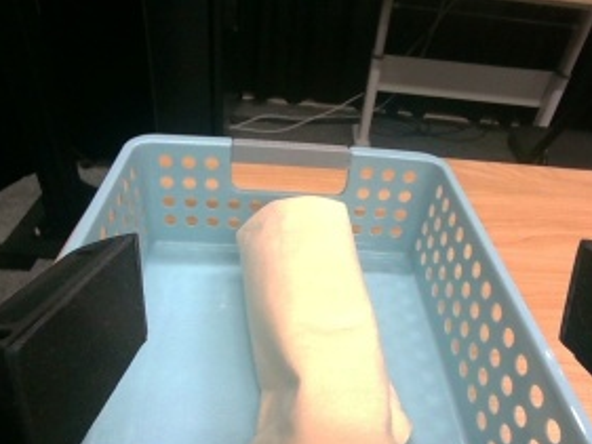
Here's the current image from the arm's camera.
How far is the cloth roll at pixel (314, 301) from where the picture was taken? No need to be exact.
~0.2 m.

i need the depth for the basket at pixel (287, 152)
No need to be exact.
~0.3 m.

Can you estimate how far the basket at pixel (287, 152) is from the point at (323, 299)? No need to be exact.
~0.1 m.

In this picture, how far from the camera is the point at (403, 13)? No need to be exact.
~1.9 m.

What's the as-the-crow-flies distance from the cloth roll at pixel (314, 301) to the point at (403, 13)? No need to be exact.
~1.9 m.

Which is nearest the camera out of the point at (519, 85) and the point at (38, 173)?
The point at (38, 173).

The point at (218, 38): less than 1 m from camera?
No.

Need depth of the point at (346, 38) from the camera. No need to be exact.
~2.0 m.

